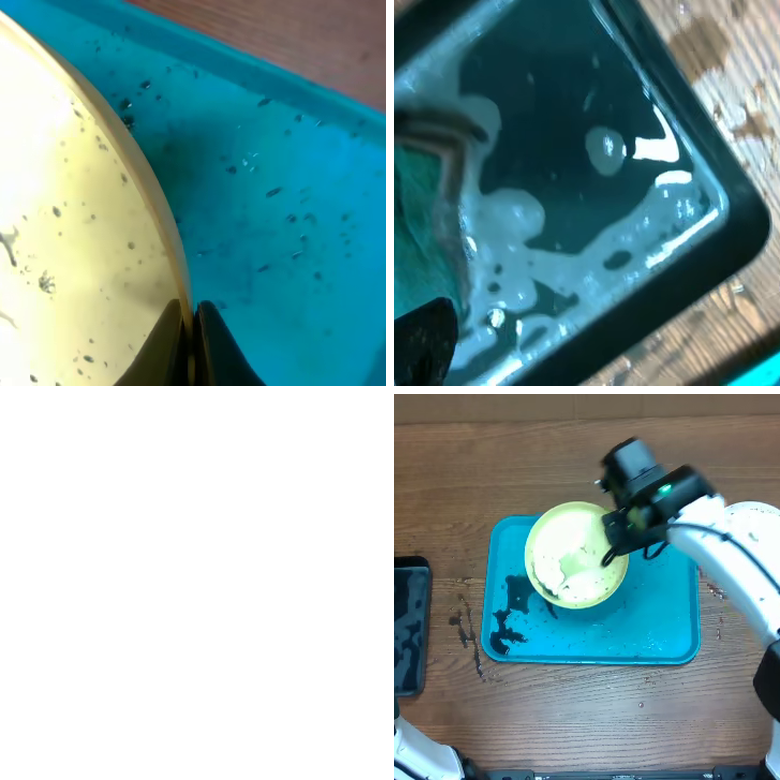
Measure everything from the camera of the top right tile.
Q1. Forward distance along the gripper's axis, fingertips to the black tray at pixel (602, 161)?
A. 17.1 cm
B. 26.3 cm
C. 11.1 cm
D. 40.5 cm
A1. C. 11.1 cm

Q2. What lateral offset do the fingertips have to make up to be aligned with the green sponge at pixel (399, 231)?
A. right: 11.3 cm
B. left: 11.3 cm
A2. B. left: 11.3 cm

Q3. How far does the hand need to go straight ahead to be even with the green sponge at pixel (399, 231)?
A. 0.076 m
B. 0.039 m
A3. A. 0.076 m

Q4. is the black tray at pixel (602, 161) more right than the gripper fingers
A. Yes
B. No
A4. B. No

